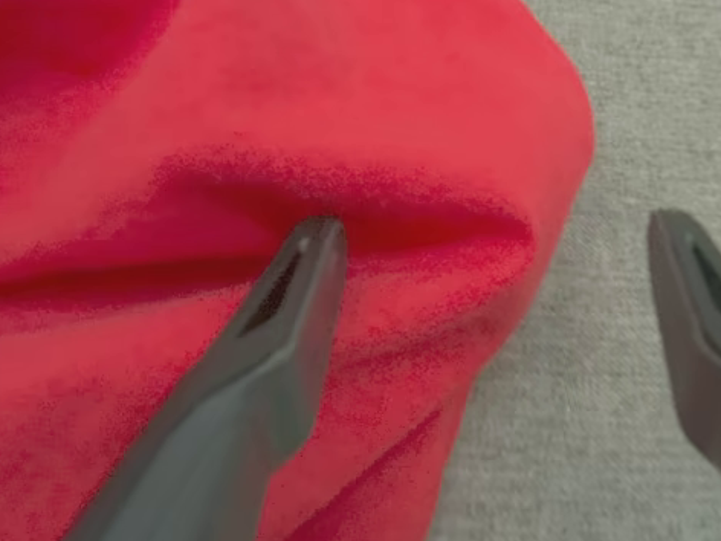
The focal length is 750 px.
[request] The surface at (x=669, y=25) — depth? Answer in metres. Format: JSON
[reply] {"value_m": 0.173}
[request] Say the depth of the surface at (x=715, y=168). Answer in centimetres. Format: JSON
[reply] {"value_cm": 14.9}
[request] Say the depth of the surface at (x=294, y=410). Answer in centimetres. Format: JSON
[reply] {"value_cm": 8.8}
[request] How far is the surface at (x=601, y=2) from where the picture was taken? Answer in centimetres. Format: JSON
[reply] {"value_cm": 17.9}
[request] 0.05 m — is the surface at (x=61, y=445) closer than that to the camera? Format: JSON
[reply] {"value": false}
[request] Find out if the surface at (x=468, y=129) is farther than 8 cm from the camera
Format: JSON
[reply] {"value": true}
